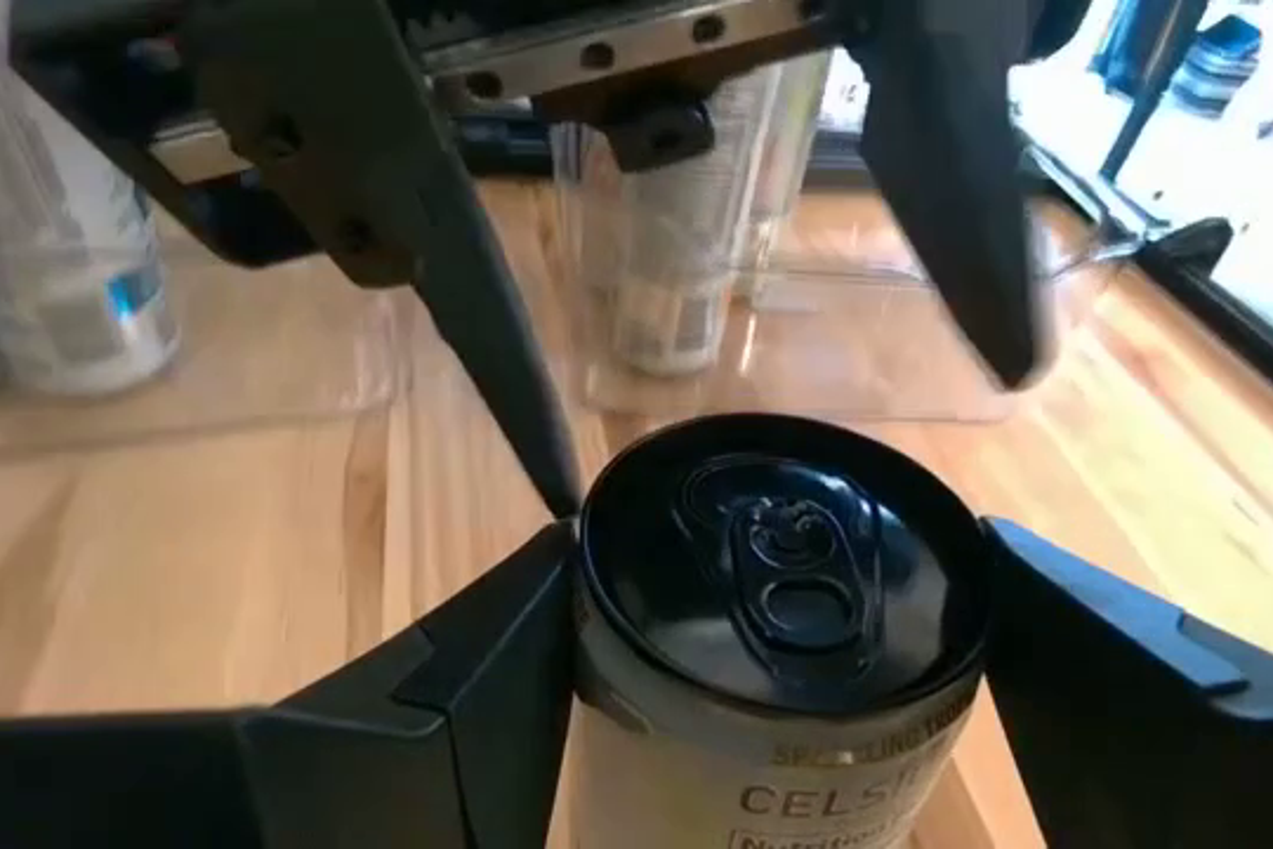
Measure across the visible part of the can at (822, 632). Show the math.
Real size ≈ 4.8 cm
Endpoints: (576, 632), (984, 632)
Apparent size = 984 − 576 = 408 px
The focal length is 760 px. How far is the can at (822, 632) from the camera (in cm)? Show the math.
Depth = focal length × real size ÷ apparent size = 760 × 4.8 ÷ 408 = 8.9 cm
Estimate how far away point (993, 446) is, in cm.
37.4
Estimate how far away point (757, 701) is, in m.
0.077
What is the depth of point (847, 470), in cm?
11.1
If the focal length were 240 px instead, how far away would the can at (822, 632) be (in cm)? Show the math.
Depth = focal length × real size ÷ apparent size = 240 × 4.8 ÷ 408 = 2.8 cm
